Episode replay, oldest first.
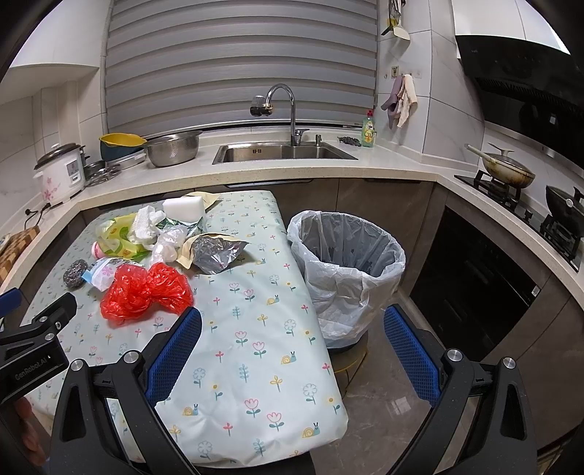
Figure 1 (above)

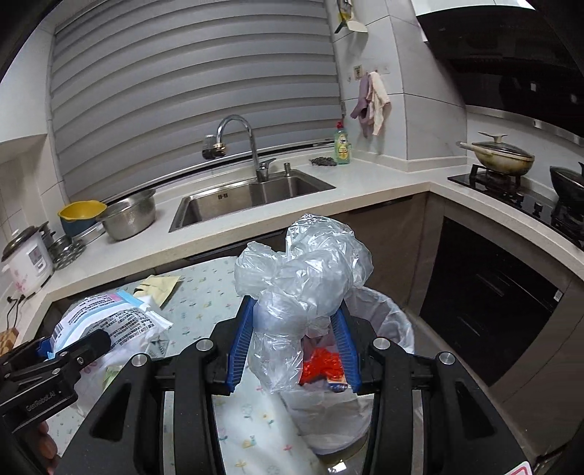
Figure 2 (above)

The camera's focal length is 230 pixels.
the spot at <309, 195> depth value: 72.0 centimetres
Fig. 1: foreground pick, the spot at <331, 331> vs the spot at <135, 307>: the spot at <135, 307>
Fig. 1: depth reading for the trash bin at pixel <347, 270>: 35.4 centimetres
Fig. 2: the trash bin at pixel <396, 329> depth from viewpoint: 34.6 centimetres
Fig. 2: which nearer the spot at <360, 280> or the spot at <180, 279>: the spot at <360, 280>
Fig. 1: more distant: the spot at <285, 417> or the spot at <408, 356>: the spot at <285, 417>
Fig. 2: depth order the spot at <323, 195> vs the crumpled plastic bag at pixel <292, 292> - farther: the spot at <323, 195>
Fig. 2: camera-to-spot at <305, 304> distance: 11.0 centimetres
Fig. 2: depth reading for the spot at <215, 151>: 72.8 centimetres
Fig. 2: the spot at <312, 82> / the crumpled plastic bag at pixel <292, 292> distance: 128.0 centimetres
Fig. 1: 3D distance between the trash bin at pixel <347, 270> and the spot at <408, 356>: 27.5 centimetres
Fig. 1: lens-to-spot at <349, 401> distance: 78.8 centimetres
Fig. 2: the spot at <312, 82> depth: 100.4 centimetres
